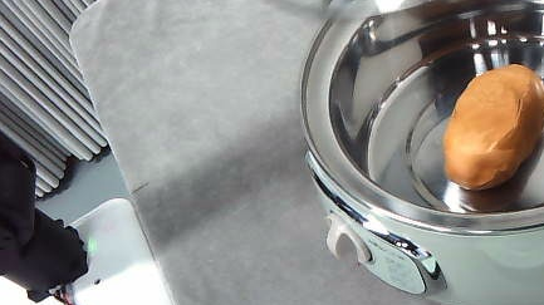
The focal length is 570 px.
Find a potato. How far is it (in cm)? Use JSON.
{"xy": [498, 118], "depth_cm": 35.7}
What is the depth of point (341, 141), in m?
0.36
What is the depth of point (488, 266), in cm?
31.2
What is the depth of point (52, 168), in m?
1.64
